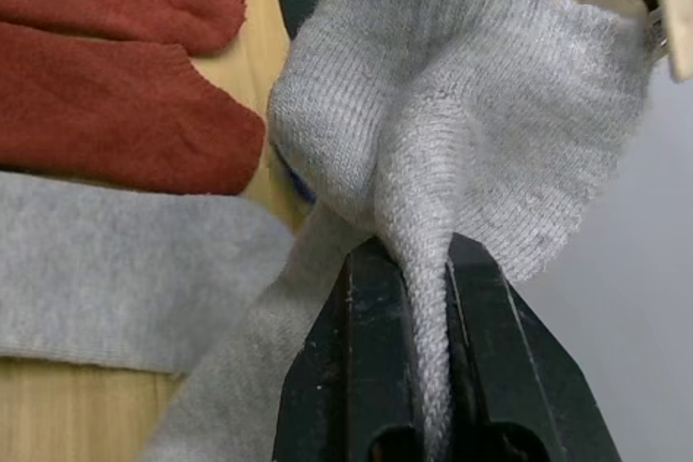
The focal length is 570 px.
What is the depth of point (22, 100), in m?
0.251
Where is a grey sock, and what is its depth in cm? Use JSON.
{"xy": [22, 265], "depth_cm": 21.6}
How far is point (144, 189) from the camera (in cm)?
26.8
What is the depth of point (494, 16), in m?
0.101
